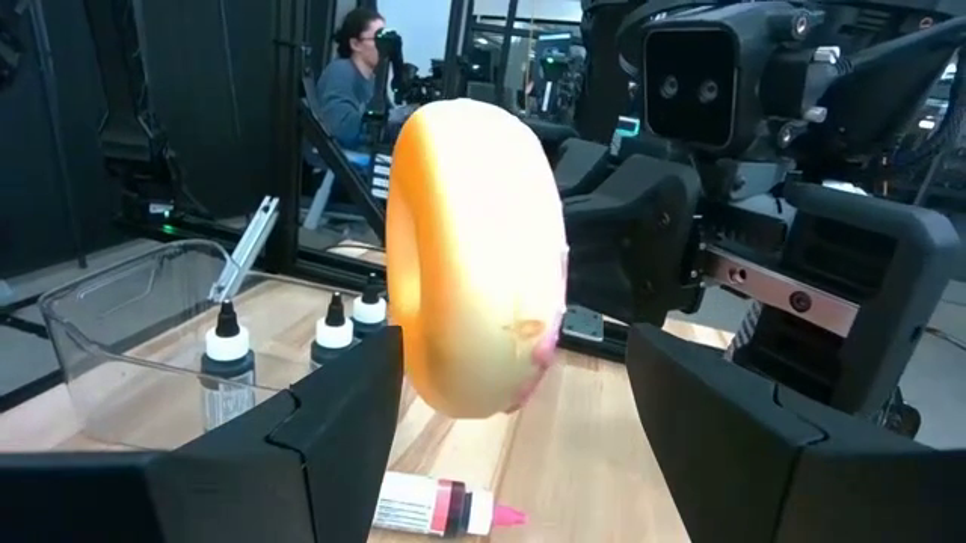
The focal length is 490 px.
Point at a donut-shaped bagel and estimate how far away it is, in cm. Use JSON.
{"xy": [474, 213], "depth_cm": 10.1}
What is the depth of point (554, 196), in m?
0.109
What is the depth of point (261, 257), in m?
0.653
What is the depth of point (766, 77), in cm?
16.1
